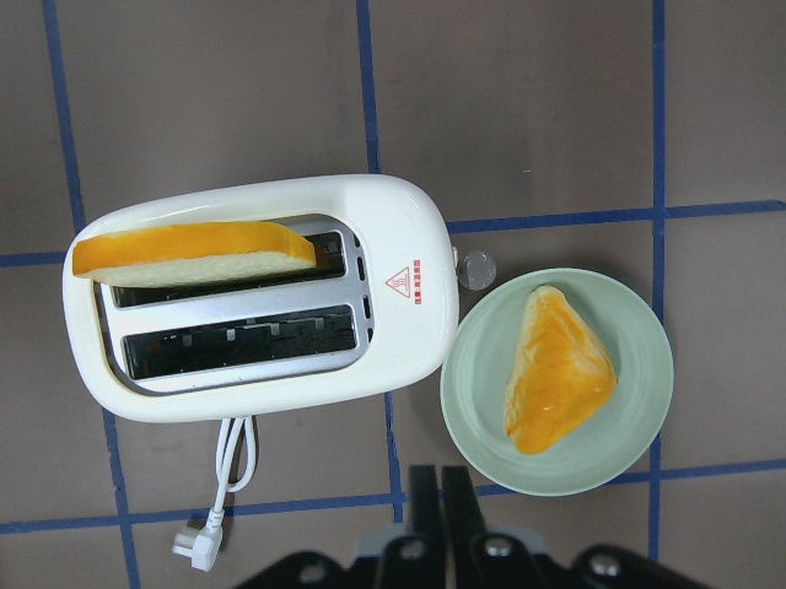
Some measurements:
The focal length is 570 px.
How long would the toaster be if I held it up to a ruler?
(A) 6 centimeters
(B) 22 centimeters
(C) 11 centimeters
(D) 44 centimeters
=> B
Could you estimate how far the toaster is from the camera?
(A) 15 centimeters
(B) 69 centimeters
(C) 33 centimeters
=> C
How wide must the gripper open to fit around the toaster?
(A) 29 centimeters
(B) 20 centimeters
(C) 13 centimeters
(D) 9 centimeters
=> C
